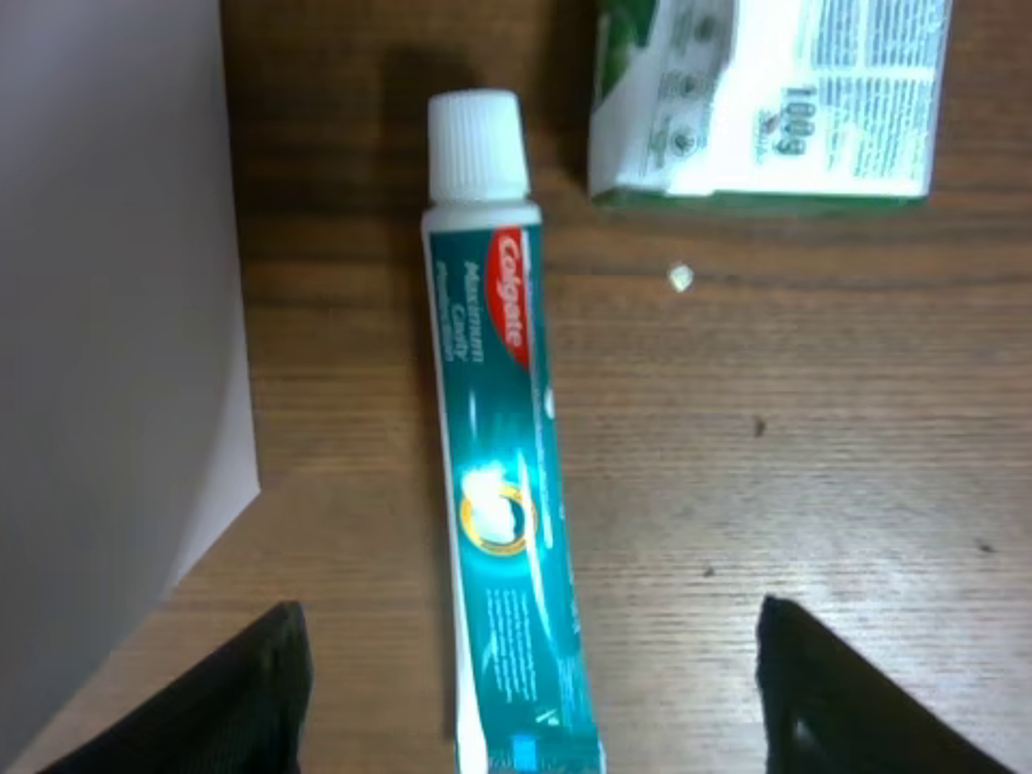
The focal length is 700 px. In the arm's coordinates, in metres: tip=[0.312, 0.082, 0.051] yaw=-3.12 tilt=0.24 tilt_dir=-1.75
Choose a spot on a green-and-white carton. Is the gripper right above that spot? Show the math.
Green-and-white carton: pixel (768, 95)
Going straight down, the gripper lands at: (506, 522)
Offset right in the image ≈ 0.042 m
Offset up in the image ≈ 0.076 m
Image right, in the arm's axes = (cos(yaw), sin(yaw)) = (cos(-3.12), sin(-3.12)) = (-1.000, -0.022)
Image up, in the arm's axes = (-sin(yaw), cos(yaw)) = (0.022, -1.000)
Move = offset right · image right + offset up · image up = 0.042 · (-1.000, -0.022) + 0.076 · (0.022, -1.000) = (-0.040, -0.077) m
Goal = tip + move = (0.312, 0.082) + (-0.040, -0.077) = (0.272, 0.005) m
Length of the move = √((-0.040)² + (-0.077)²) = 0.087 m
Lined up (within 0.02 m)? 0.087 ≥ 0.02, so no
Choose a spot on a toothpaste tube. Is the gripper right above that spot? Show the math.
Toothpaste tube: pixel (525, 712)
Going straight down, the gripper lands at: (506, 522)
Offset right in the image ≈ 0.004 m
Offset up in the image ≈ -0.043 m
Image right, in the arm's axes = (cos(yaw), sin(yaw)) = (cos(-3.12), sin(-3.12)) = (-1.000, -0.022)
Image up, in the arm's axes = (-sin(yaw), cos(yaw)) = (0.022, -1.000)
Move = offset right · image right + offset up · image up = 0.004 · (-1.000, -0.022) + (-0.043) · (0.022, -1.000) = (-0.005, 0.043) m
Goal = tip + move = (0.312, 0.082) + (-0.005, 0.043) = (0.307, 0.125) m
Length of the move = √((-0.005)² + 0.043²) = 0.043 m
Lined up (within 0.02 m)? 0.043 ≥ 0.02, so no
